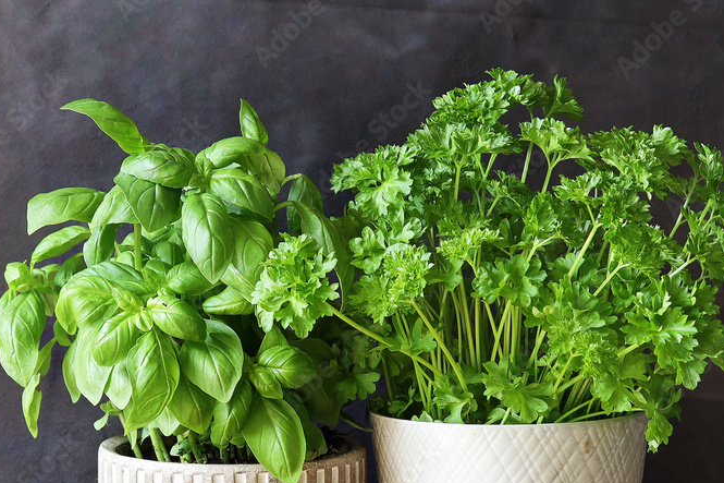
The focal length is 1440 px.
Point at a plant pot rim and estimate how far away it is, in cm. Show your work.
Position in the image: (513, 426)
Edges: (371, 420), (646, 418)
Size in pixels = sqrt((646 - 371)**2 + (420 - 418)**2) = 275 px
Actual size ~ 13.4 cm
Depth = focal length * actual size / size in pixels = 1440 * 13.4 / 275 = 70.2 cm
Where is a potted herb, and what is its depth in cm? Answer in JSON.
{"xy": [541, 362], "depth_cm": 68.9}
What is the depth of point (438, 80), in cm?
83.8
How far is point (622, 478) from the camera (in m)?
0.716
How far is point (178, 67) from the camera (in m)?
0.826
